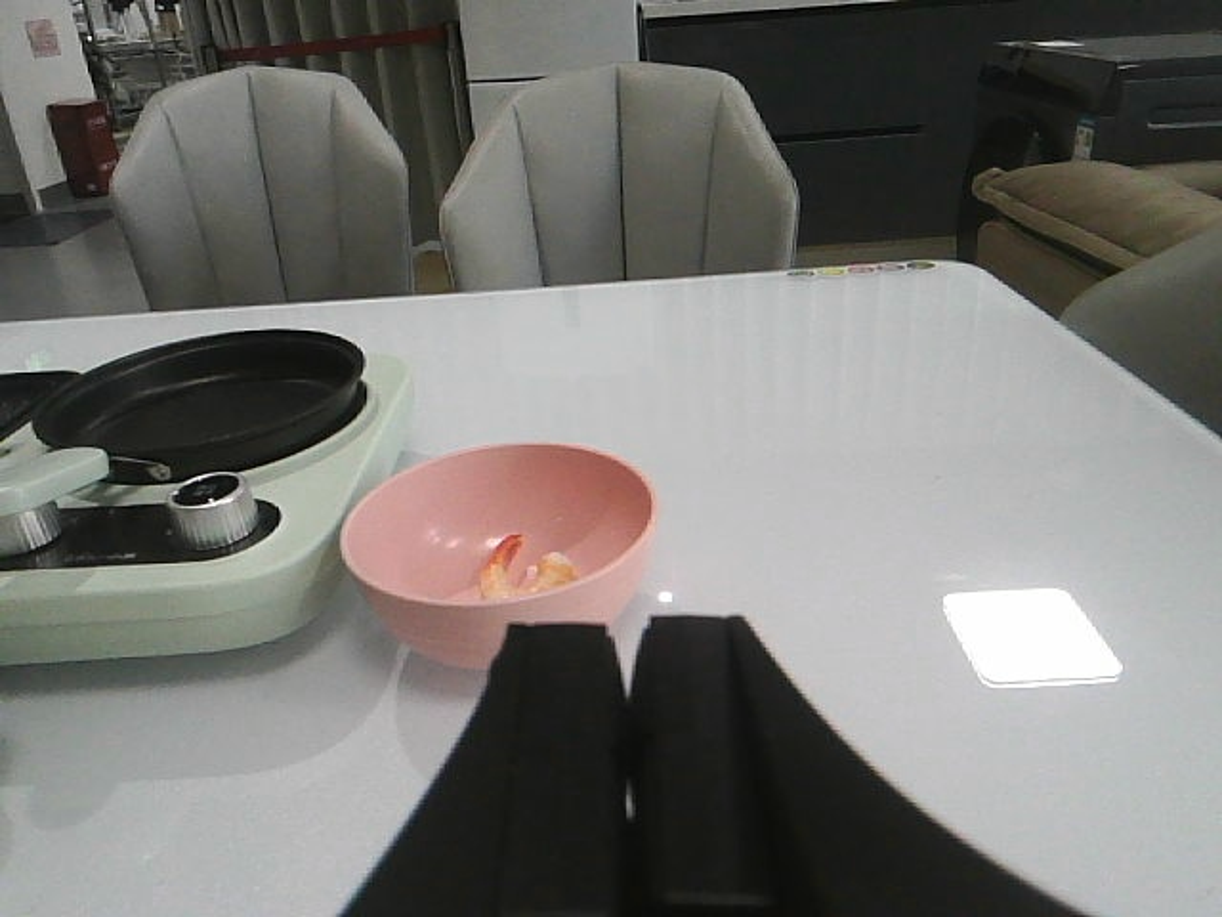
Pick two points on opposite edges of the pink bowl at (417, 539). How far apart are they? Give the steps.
Physical span ≈ 12.6 cm
Opposite edges: (368, 596), (653, 491)
Span in pixels = sqrt((653 - 368)^2 + (596 - 491)^2) = 304 px
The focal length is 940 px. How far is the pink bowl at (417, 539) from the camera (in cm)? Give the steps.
Distance = focal length * physical span / span in pixels = 940 * 12.6 / 304 = 39.0 cm
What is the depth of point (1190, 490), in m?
0.492
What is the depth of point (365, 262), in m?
1.712
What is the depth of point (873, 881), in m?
0.066
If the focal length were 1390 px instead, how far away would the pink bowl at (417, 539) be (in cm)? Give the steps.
Distance = focal length * physical span / span in pixels = 1390 * 12.6 / 304 = 57.6 cm
